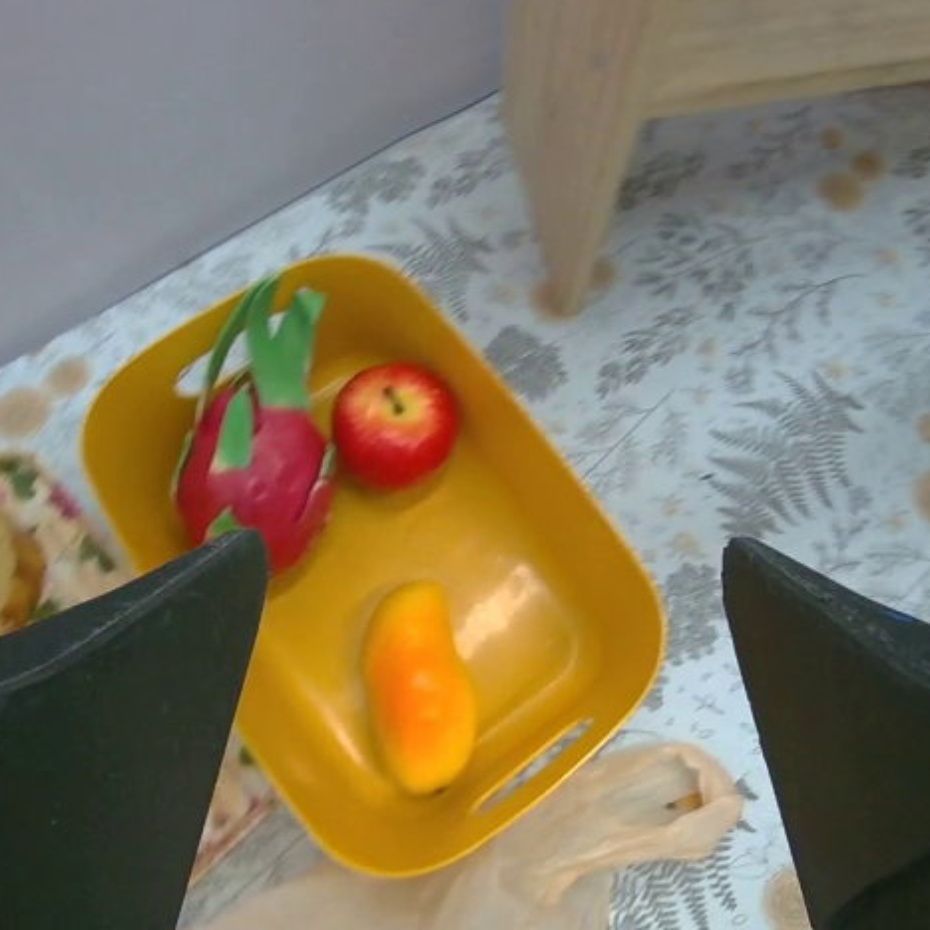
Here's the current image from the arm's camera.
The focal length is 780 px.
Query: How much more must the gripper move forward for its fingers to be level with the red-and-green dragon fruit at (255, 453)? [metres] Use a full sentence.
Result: The forward offset of the red-and-green dragon fruit at (255, 453) from the gripper's fingertips along the approach axis is 0.195m.
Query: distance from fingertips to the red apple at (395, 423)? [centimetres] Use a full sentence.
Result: The distance from the fingertips to the red apple at (395, 423) is 32.8cm.
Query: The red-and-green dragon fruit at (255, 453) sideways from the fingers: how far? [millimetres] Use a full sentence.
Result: To line the gripper up with the red-and-green dragon fruit at (255, 453), it needs to move 133mm left.
